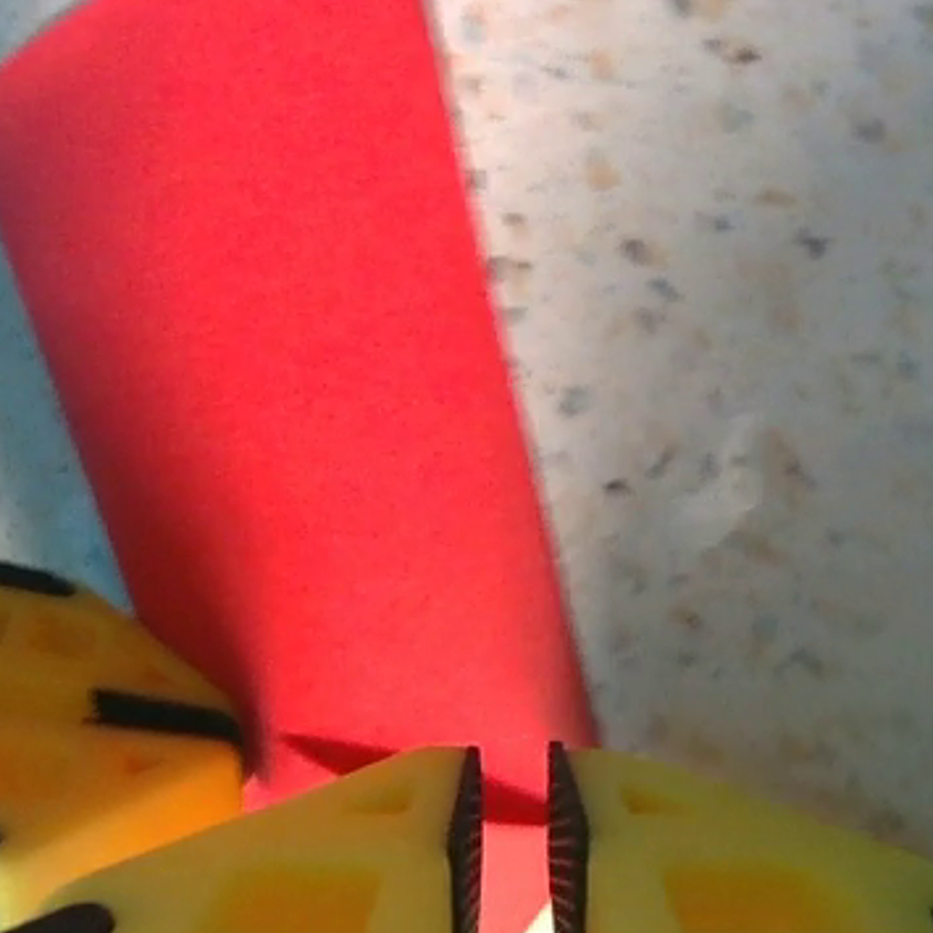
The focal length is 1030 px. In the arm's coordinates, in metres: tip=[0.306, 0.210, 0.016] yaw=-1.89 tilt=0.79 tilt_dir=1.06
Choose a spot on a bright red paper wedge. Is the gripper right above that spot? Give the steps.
Bright red paper wedge: pixel (219, 166)
Spot straight below the gripper: (582, 751)
Error right in the picture ≈ -0.054 m
Error up in the picture ≈ 0.052 m
Picture right, in the arm's axes = (cos(yaw), sin(yaw)) = (cos(-1.89), sin(-1.89)) = (-0.314, -0.949)
Picture up, in the arm's axes = (-sin(yaw), cos(yaw)) = (0.949, -0.314)
Move = error right × picture right + error up × picture up = -0.054 × (-0.314, -0.949) + 0.052 × (0.949, -0.314) = (0.066, 0.035) m
Goal = tip + move = (0.306, 0.210) + (0.066, 0.035) = (0.372, 0.245) m
Length of the move = √(0.066² + 0.035²) = 0.075 m
Lined up (within 0.02 m)? 0.075 ≥ 0.02, so no
